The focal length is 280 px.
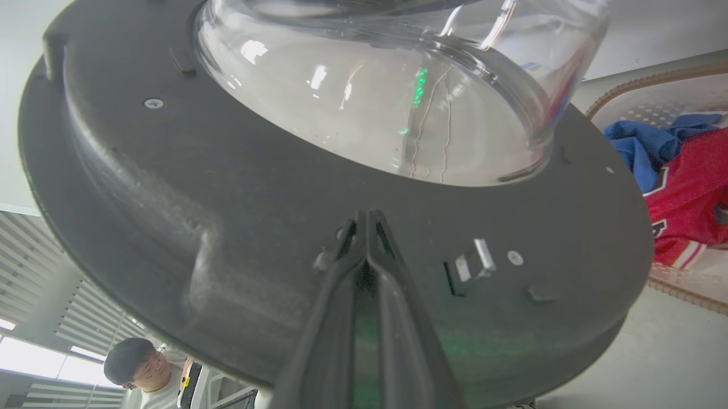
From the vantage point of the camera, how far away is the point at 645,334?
407mm

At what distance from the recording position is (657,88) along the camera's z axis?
1.065 feet

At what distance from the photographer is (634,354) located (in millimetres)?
416

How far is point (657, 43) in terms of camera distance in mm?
354

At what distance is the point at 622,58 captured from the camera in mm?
409

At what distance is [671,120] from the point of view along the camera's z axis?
359 mm

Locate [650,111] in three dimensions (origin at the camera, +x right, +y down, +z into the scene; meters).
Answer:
(0.392, -0.122, 0.362)

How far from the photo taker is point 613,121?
39.7cm

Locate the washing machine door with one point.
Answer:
(239, 187)

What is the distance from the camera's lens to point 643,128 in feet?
1.16

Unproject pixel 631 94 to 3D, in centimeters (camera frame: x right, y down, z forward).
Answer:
(35.4, -14.0, 35.3)
